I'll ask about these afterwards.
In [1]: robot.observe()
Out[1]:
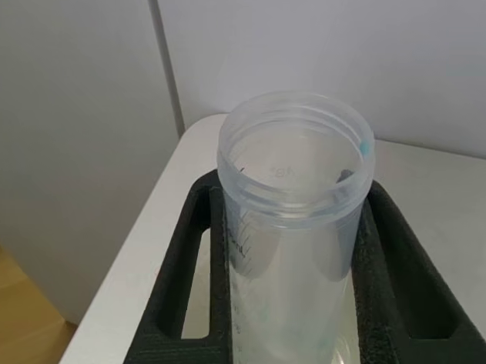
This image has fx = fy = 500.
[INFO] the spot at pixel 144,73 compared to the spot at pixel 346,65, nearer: the spot at pixel 346,65
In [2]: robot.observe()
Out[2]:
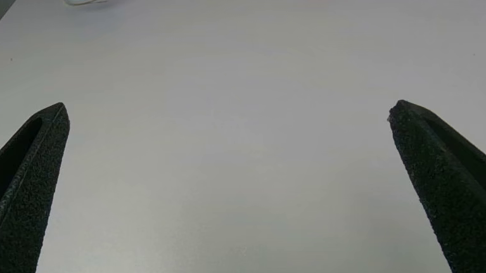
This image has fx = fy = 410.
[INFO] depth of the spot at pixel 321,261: 0.24 meters
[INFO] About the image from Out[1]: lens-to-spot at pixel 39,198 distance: 0.64 meters
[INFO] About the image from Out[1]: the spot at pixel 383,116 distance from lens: 0.32 meters
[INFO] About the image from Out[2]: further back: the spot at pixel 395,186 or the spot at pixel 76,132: the spot at pixel 76,132
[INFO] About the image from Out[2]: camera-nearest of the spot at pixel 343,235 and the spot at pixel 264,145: the spot at pixel 343,235
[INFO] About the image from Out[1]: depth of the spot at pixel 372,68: 0.29 meters
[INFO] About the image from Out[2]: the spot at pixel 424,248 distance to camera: 0.24 meters
